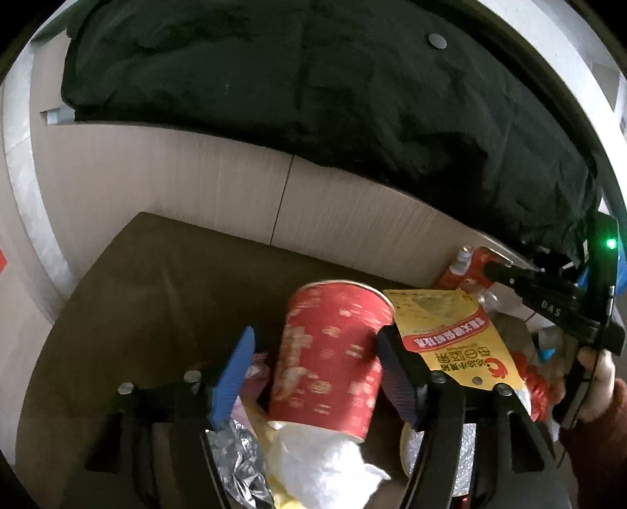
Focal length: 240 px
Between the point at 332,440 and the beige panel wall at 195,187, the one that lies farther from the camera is the beige panel wall at 195,187.
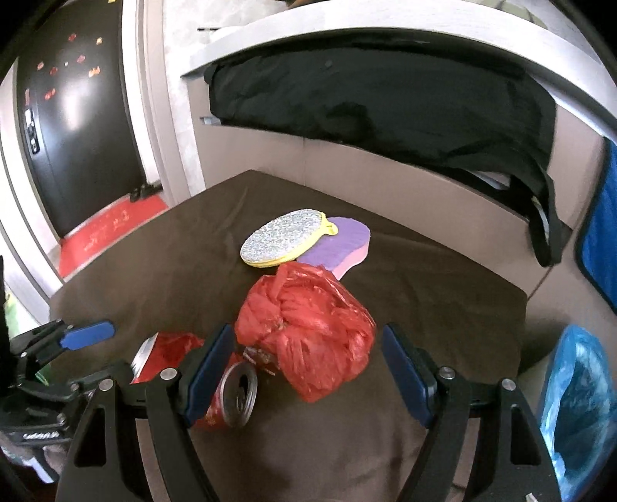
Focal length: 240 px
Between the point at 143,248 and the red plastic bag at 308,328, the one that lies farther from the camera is the point at 143,248.
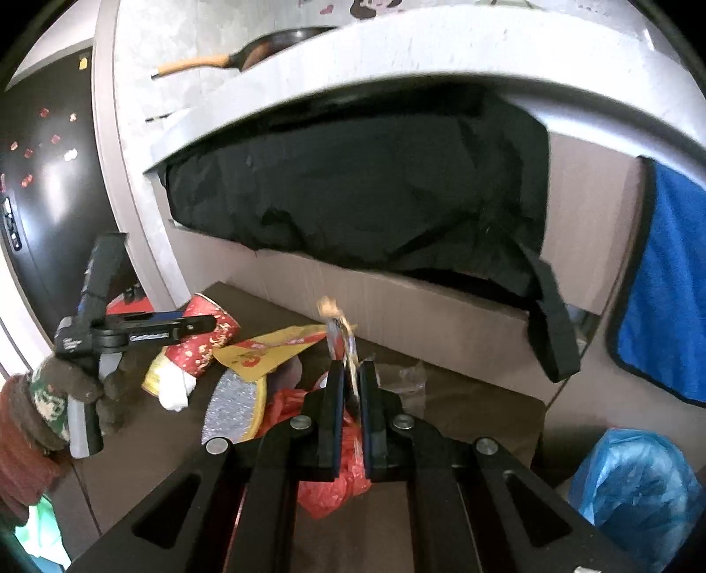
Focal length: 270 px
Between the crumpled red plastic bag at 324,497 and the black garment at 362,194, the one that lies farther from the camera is the black garment.
